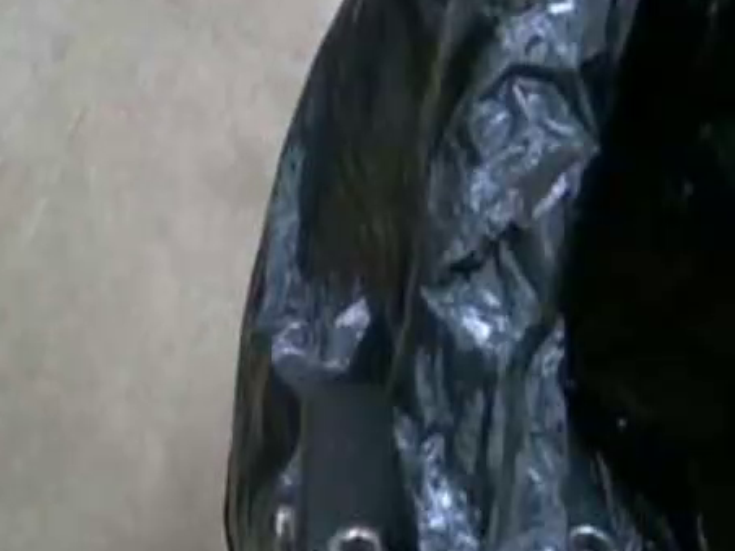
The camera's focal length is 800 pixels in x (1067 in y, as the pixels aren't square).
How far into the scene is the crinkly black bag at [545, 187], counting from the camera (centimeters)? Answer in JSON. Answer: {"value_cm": 10.6}
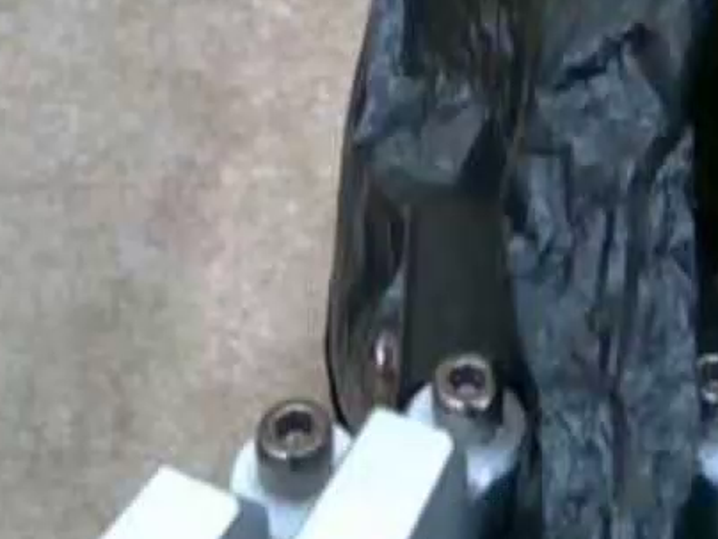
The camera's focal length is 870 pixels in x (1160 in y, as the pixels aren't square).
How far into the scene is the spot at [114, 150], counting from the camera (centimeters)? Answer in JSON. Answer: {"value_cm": 51.5}
